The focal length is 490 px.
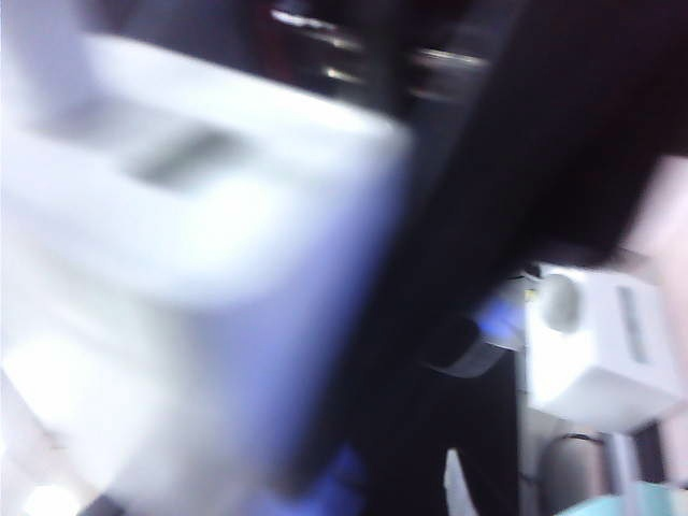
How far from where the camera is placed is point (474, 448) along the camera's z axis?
460 millimetres

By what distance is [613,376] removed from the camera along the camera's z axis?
0.55m

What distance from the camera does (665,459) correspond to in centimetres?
55.9

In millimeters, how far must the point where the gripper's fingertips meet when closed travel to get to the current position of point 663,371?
582

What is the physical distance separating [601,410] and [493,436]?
20.4 centimetres

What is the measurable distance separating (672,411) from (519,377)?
0.20m

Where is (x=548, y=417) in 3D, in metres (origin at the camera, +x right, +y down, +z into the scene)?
(0.273, 0.221, 0.686)

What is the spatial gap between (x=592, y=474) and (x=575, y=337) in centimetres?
19.3

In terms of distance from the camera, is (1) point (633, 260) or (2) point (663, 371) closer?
(2) point (663, 371)

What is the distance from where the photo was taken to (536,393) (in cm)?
62.8

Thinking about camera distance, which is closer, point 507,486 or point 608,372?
point 507,486

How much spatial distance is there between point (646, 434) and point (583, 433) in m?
0.08

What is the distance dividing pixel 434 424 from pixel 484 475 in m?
0.06

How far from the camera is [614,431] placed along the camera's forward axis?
24.32 inches

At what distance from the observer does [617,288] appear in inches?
24.29

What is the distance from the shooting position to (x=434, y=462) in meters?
0.44

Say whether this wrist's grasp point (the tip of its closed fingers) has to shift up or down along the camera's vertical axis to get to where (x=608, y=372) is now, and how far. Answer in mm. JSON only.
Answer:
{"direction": "down", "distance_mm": 88}

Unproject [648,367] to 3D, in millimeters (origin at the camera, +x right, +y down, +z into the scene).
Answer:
(328, 120, 544)

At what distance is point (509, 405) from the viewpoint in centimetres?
49.9

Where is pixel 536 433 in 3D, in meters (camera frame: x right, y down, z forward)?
(0.253, 0.240, 0.676)

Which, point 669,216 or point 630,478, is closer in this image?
point 630,478

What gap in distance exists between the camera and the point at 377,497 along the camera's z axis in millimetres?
413

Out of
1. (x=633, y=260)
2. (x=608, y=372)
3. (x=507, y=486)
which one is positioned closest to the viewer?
(x=507, y=486)

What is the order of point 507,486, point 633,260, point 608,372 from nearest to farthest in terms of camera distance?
point 507,486
point 608,372
point 633,260

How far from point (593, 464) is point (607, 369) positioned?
0.592ft

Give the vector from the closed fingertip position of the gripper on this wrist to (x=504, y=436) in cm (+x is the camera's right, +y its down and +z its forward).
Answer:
(15.7, 13.5, 38.2)
